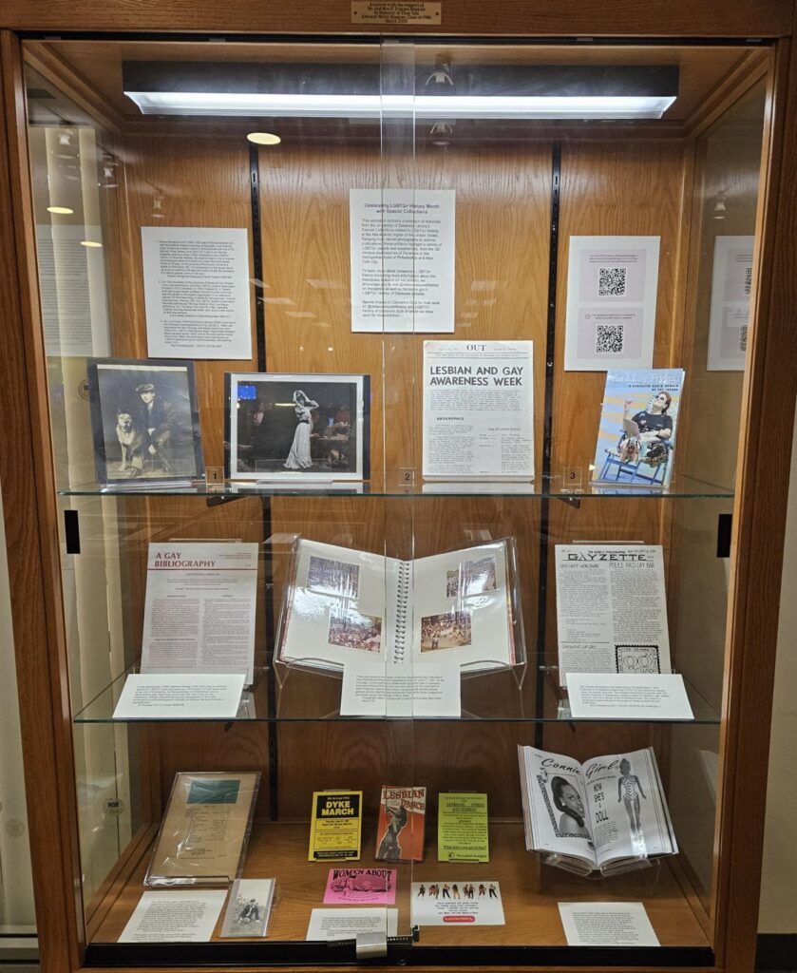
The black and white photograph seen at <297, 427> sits 165 centimetres from the camera.
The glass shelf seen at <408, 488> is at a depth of 162 centimetres.
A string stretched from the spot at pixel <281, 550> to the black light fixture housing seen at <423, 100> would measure 94 centimetres.
